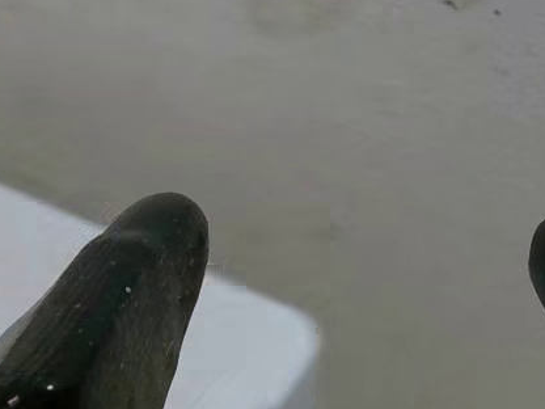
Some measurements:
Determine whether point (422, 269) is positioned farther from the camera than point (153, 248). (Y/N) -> Y
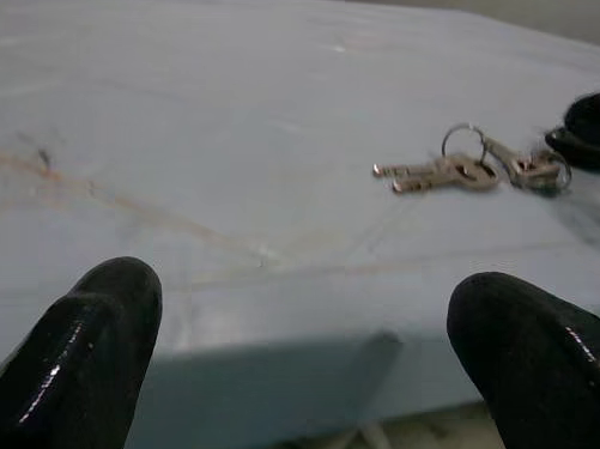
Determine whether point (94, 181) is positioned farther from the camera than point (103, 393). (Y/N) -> Y
